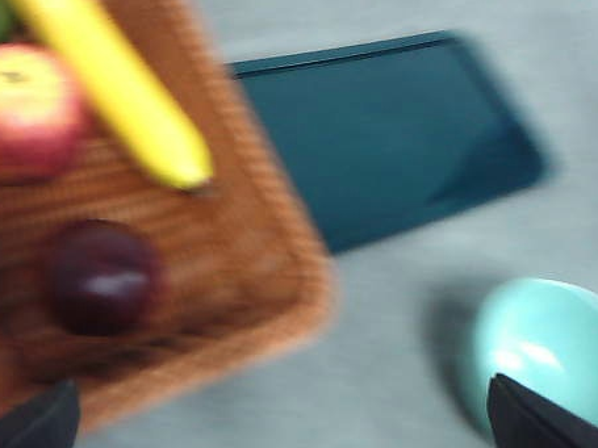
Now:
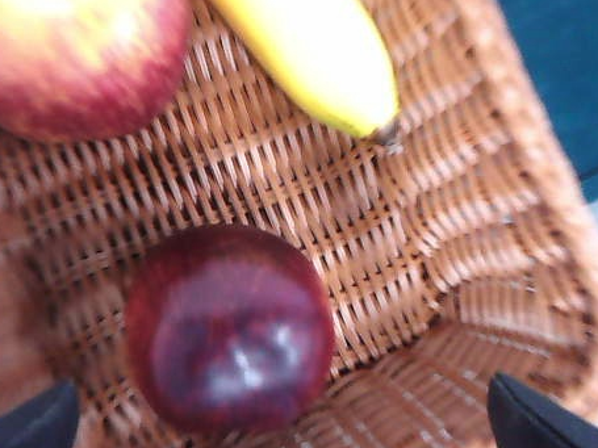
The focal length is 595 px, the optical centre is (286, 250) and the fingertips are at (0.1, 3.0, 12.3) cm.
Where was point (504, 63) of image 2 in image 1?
[250, 151]
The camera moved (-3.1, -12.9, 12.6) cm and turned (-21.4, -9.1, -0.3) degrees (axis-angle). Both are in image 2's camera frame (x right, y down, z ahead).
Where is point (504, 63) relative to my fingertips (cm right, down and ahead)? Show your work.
Same point in image 1: (250, 151)
Lens distortion: small
Corrected for the turn = (250, 151) rotated by (21.4, 9.1, 0.3) degrees = (349, -107)
Disparity in y = -107 − 63 = -170 px
Pixels from centre = -107 − 250 = -357 px
Depth = (focal length × move down − pixels from centre × move ahead) / disparity = (595 × (-12.9) − (-357) × 12.6) / (-170) = (-7675.5 − (-4498.2)) / (-170) = -3177.3 / (-170) = 18.7 cm
Right of the camera = (x − centre x) × depth / focal length = (504 − 286) × 18.7 / 595 = 6.9 cm
Down from the camera = (y − centre y) × depth / focal length = (63 − 250) × 18.7 / 595 = -5.9 cm
From the fingertips = (right, down, depth) − fingertips = (6.9, -5.9, 18.7) − (0.1, 3.0, 12.3) = (6.8, -8.9, 6.4) cm
Between the fingers? no
